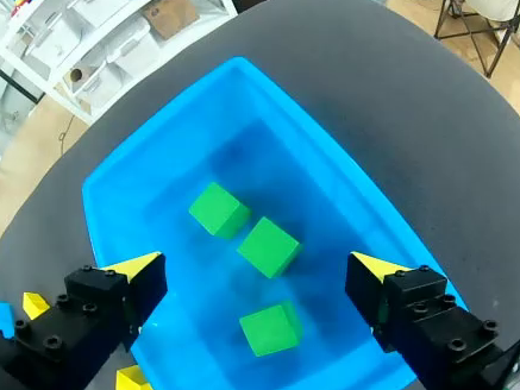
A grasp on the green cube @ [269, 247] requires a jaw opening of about 31 millimetres.
